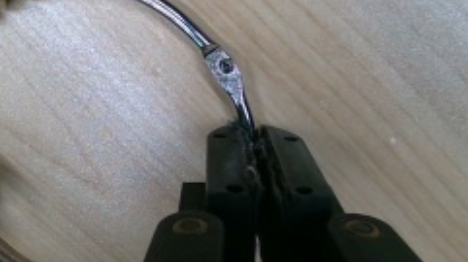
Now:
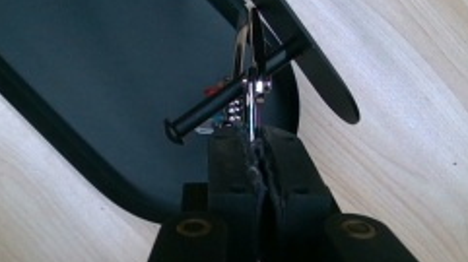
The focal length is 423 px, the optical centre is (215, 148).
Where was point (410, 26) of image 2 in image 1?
out of view
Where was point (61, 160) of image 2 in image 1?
out of view
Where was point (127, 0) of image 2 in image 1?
out of view
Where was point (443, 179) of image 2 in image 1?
out of view
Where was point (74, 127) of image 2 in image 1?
out of view
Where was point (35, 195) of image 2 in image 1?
out of view
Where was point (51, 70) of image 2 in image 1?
out of view
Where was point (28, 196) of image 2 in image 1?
out of view
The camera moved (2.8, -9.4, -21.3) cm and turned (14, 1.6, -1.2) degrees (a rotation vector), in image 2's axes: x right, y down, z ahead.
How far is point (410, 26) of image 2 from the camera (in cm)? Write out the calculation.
In image 1: out of view, so can't triangulate
Depth ≈ 29.7 cm
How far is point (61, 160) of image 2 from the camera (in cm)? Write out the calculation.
In image 1: out of view, so can't triangulate
Depth ≈ 30.7 cm
